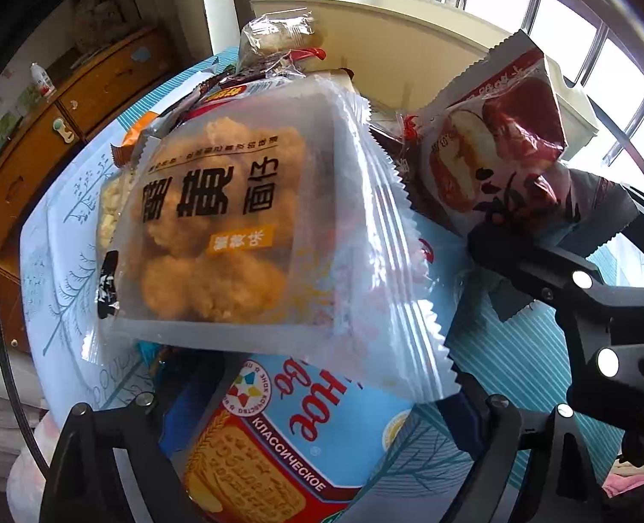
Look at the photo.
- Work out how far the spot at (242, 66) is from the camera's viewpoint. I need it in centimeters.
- Roughly 14.3 centimeters from the viewpoint.
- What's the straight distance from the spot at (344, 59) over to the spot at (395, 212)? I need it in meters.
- Roughly 0.180 meters.
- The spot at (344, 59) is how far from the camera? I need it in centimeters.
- About 16.4 centimeters from the camera.
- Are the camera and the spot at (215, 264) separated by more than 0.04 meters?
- yes
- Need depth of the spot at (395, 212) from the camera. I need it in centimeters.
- It's 6.3 centimeters away.
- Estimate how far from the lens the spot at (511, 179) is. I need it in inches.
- Depth: 2.5 inches.
